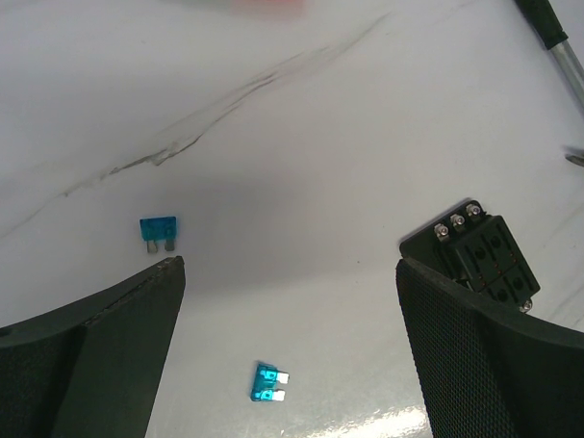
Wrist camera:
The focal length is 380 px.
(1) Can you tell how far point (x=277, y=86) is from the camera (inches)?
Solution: Relative to the camera, point (x=277, y=86) sits at a depth of 9.4 inches.
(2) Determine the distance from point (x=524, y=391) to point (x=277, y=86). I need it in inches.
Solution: The straight-line distance between point (x=524, y=391) and point (x=277, y=86) is 8.4 inches.
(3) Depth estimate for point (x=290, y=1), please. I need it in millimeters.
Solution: The z-distance from the camera to point (x=290, y=1) is 251 millimeters.
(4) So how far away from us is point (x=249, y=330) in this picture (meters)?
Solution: The distance between the lens and point (x=249, y=330) is 0.212 meters.
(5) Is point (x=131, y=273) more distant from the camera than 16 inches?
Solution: No.
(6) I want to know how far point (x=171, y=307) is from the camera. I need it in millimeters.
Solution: The camera is separated from point (x=171, y=307) by 137 millimeters.
